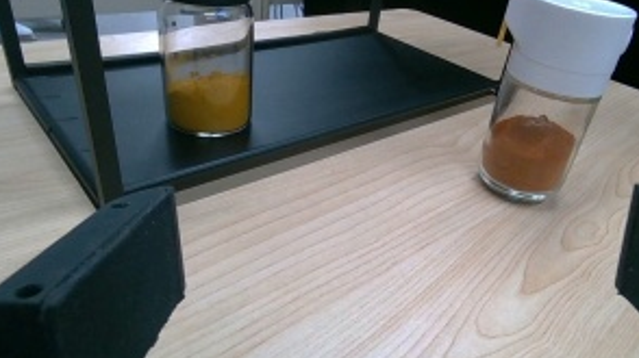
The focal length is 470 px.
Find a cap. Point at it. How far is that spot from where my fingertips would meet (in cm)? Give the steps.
Where the fingertips would meet: pixel (387, 208), depth ≈ 11.4 cm
Cap: pixel (570, 29), depth ≈ 31.4 cm
Forward = object depth − fingertip depth = 31.4 − 11.4 = 20.0 cm
Right of the fingertips ≈ 13.9 cm
Down from the fingertips ≈ -10.6 cm
Distance = √(forward² + right² + down²) = √(20.0² + 13.9² + (-10.6)²) = 26.6 cm
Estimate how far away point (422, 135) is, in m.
0.465
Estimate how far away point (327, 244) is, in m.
0.303
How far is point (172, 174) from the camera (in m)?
0.325
